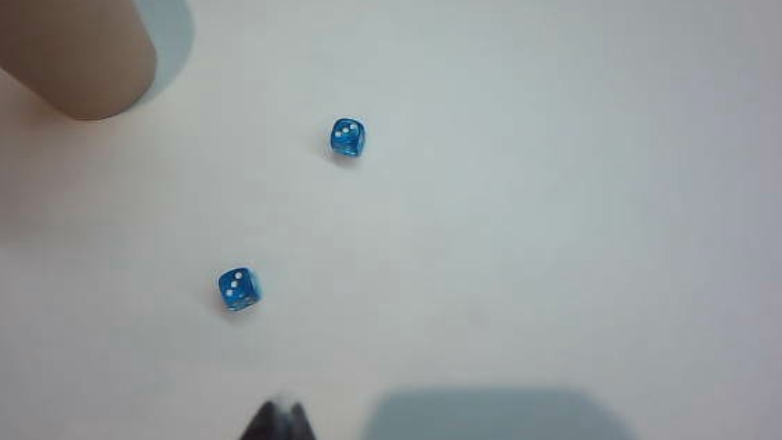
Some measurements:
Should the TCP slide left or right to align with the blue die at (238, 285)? left
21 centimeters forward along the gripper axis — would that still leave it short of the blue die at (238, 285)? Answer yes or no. no
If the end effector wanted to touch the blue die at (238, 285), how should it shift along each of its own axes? left 3.1 centimeters, then down 7.9 centimeters, then forward 11.0 centimeters
